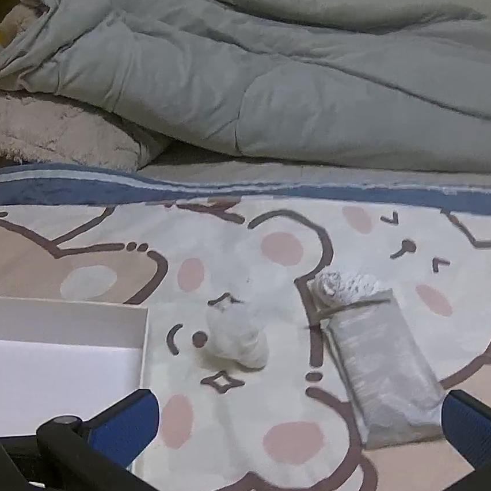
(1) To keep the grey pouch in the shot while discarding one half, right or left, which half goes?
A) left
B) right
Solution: A)
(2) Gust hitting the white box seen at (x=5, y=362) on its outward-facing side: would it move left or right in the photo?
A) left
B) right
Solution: B)
